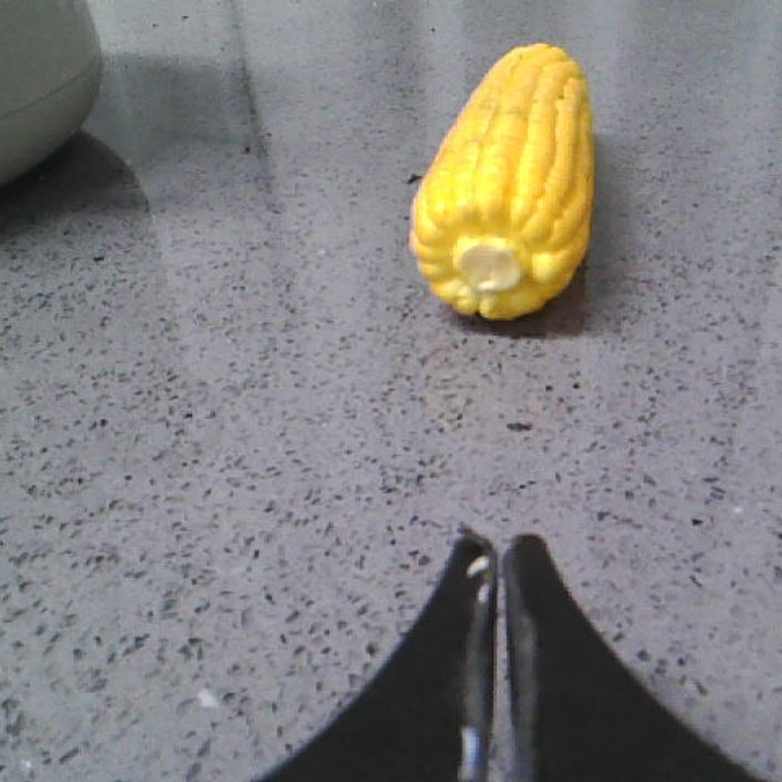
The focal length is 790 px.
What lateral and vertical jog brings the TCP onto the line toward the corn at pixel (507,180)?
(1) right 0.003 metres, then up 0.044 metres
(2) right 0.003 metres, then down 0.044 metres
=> 1
